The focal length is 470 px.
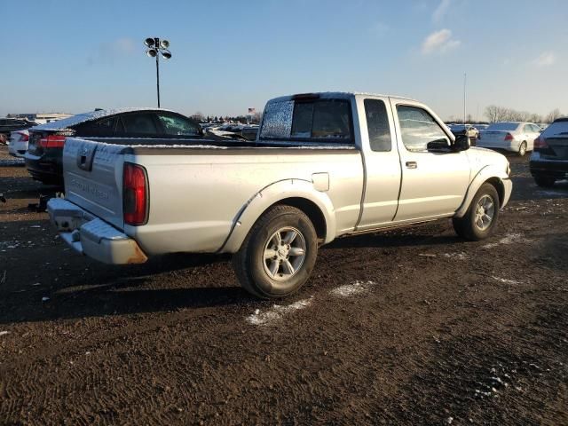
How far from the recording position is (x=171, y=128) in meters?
8.84

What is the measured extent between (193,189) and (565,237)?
5600 millimetres

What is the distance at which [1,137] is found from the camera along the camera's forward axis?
70.1 feet

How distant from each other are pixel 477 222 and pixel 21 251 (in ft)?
18.8

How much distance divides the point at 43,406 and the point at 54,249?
134 inches

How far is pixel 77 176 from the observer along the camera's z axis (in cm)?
427

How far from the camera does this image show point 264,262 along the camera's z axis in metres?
4.01

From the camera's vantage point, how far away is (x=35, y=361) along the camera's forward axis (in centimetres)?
303

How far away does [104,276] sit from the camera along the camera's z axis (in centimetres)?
467

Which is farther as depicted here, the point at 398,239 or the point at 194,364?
the point at 398,239

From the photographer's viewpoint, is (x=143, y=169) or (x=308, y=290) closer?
(x=143, y=169)

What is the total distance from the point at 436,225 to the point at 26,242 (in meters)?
5.87

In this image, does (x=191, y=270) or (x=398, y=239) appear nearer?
(x=191, y=270)

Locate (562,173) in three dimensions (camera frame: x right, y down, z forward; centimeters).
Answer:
(633, -90, 1058)

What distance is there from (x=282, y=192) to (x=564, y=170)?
908cm

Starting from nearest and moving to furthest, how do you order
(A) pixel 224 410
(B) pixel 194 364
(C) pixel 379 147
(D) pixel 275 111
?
(A) pixel 224 410
(B) pixel 194 364
(C) pixel 379 147
(D) pixel 275 111

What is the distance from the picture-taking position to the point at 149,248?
11.1 ft

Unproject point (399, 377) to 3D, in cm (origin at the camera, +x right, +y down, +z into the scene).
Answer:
(72, 102, 289)

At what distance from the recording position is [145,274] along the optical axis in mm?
4754

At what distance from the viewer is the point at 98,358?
10.1 feet

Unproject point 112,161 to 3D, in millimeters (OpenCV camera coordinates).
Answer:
(-1264, -382, 3424)

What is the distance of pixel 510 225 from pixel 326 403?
19.3 feet

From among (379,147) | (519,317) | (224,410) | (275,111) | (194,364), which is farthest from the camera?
(275,111)
